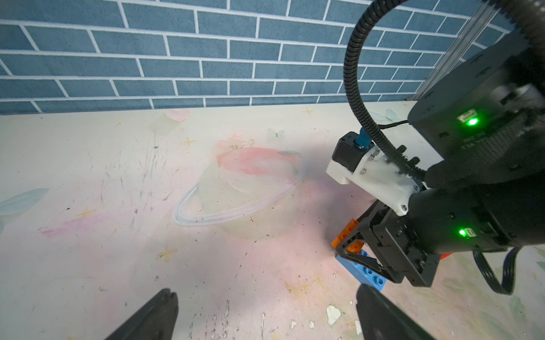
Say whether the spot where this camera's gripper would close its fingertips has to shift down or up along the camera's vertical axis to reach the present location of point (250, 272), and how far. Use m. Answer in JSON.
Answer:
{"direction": "down", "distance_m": 0.064}

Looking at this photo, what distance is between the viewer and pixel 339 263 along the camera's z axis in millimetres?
281

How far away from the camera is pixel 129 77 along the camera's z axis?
40.0cm

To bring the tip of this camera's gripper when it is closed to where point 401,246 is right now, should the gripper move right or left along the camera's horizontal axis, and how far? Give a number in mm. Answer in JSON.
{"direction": "right", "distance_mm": 116}

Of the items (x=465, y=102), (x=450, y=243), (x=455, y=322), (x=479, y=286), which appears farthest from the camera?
(x=479, y=286)

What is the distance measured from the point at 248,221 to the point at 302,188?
12.0 centimetres

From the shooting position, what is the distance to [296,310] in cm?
23.8

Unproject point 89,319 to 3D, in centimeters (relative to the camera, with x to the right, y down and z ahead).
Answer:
(-19.2, 13.9, 20.6)

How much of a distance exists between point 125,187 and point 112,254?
0.102 m

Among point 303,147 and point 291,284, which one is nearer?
point 291,284

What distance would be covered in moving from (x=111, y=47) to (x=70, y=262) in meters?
0.353

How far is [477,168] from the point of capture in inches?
4.16

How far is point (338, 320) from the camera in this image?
0.238m

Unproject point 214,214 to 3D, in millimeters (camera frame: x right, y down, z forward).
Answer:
(-81, 48, 298)

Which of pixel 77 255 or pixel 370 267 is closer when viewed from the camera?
pixel 370 267

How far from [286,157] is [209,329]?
0.291m

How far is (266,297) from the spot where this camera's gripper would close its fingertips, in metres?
0.171

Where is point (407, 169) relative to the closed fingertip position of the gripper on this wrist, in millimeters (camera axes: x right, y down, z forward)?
(116, -60, 62)

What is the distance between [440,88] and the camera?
0.123 meters

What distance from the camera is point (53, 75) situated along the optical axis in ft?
1.187

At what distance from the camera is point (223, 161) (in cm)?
36.5

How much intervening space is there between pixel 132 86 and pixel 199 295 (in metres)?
0.424

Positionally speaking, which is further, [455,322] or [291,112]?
[291,112]

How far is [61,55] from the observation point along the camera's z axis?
1.131 feet

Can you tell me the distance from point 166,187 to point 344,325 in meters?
0.317

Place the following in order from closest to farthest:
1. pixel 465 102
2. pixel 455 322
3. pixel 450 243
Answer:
pixel 465 102 → pixel 450 243 → pixel 455 322

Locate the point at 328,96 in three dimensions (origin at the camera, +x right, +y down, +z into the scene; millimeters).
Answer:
(187, -241, 575)
